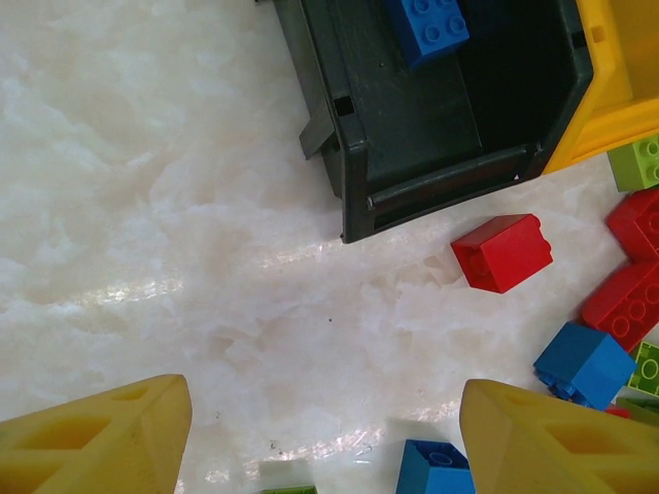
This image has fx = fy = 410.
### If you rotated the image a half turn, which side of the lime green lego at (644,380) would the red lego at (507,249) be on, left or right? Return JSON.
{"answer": "right"}

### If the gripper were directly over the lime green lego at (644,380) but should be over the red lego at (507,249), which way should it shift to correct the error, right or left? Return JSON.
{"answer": "left"}

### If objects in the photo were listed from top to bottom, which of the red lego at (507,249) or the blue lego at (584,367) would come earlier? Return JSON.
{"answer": "the red lego"}

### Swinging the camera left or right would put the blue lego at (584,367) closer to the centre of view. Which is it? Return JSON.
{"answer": "right"}

